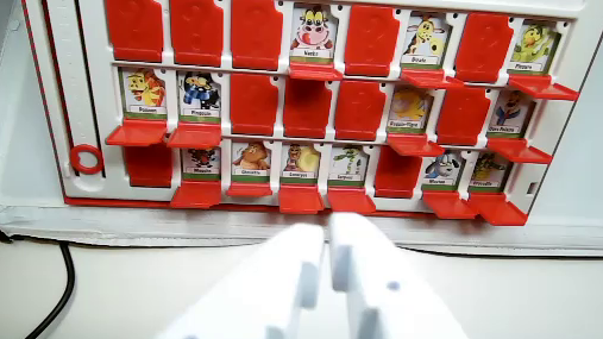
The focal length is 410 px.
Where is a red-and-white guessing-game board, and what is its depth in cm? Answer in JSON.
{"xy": [73, 93], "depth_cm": 23.3}
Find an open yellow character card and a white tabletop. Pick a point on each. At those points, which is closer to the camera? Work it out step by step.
Open yellow character card: pixel (425, 39), depth ≈ 23.5 cm
White tabletop: pixel (566, 320), depth ≈ 29.2 cm
Compare the depths: 23.5 < 29.2
Closer: open yellow character card
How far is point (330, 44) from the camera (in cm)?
23.3
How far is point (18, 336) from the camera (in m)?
0.257
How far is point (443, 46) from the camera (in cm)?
23.7
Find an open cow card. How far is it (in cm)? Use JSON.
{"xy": [312, 35], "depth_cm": 23.0}
